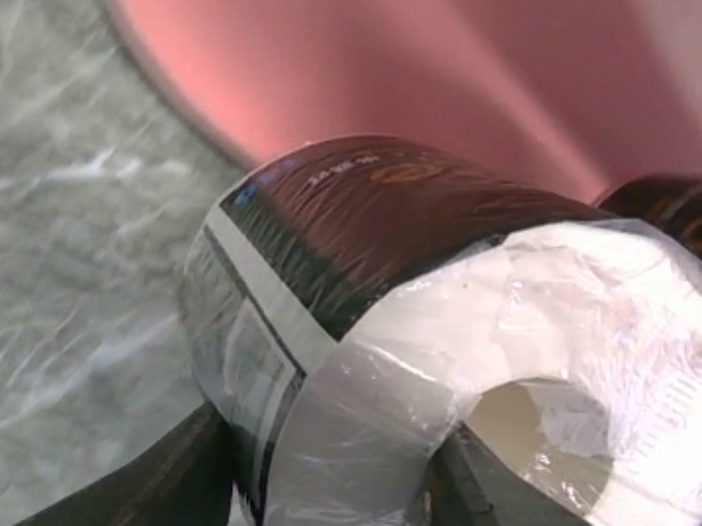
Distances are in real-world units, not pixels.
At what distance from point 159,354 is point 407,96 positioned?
0.378ft

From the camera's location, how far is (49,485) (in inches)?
9.26

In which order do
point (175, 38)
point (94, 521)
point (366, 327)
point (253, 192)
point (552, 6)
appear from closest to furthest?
point (94, 521)
point (366, 327)
point (253, 192)
point (175, 38)
point (552, 6)

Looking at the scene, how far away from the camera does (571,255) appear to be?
4.64 inches

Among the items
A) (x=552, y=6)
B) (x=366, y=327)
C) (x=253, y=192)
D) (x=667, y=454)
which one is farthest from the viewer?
(x=552, y=6)

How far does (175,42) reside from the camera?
21.1cm

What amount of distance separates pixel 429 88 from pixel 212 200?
0.258 ft

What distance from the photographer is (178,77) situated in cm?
21.3

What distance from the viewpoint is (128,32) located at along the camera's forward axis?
0.212 m

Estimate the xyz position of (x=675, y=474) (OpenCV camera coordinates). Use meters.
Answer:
(0.059, 0.038, 0.135)

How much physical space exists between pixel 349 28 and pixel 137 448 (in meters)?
0.149

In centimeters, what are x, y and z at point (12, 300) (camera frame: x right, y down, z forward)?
(-9.9, 1.1, 22.4)

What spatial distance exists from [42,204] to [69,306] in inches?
1.23

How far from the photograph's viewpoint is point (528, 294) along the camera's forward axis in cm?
11.6

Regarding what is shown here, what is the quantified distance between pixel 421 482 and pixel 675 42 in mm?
72

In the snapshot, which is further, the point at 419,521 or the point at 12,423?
the point at 12,423

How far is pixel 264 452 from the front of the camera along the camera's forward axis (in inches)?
4.45

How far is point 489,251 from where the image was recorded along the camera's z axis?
113mm

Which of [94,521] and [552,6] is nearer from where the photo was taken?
[94,521]

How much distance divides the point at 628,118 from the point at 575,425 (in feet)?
0.665

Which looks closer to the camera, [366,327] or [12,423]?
[366,327]

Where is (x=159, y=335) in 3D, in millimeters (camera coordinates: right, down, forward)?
(-62, 24, 247)

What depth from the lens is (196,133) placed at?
0.246 meters
